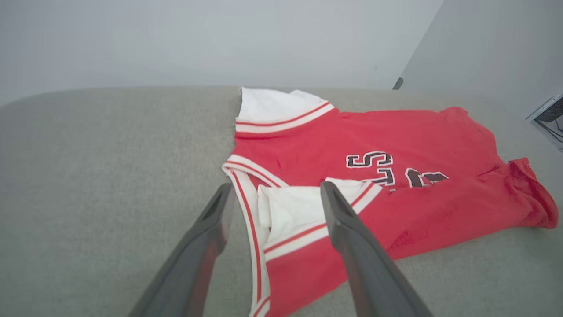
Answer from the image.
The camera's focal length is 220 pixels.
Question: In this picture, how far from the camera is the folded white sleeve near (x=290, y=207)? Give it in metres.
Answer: 0.224m

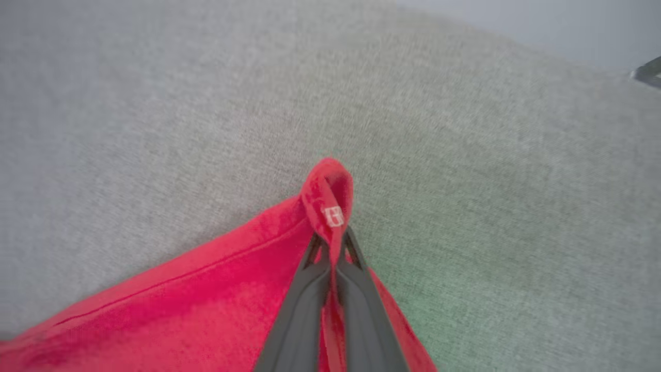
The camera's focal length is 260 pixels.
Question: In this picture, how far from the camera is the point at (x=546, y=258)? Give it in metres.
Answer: 0.134m

